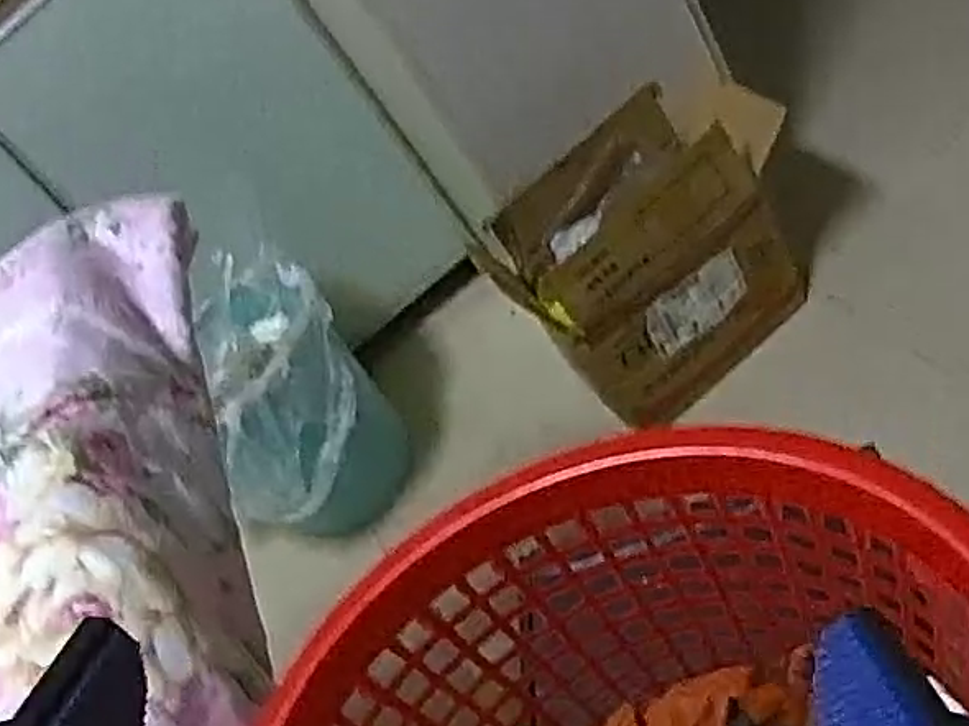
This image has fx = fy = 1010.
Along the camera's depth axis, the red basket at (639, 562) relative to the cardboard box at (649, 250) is closer.
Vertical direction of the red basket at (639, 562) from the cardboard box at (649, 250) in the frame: down
